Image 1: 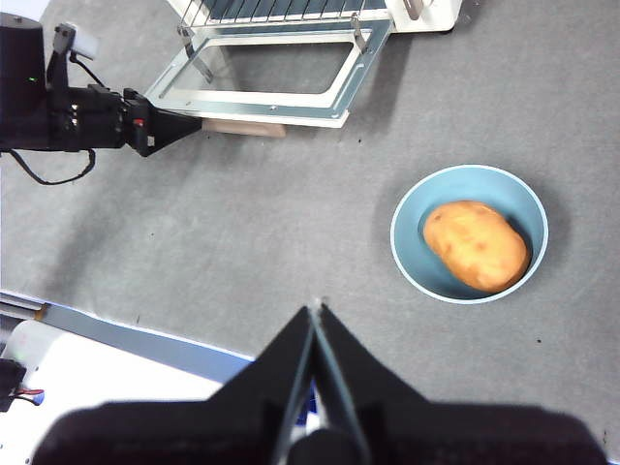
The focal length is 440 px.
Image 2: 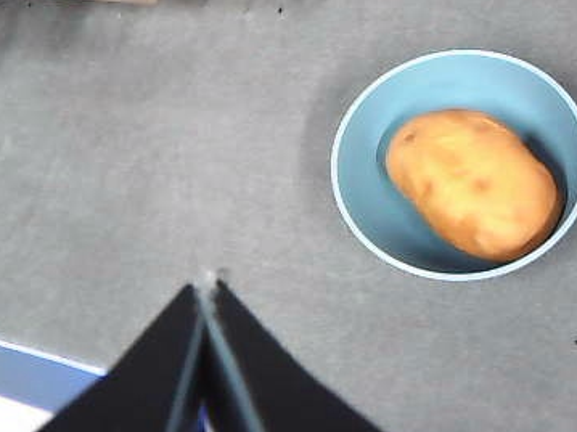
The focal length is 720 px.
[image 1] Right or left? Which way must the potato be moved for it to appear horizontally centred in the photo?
left

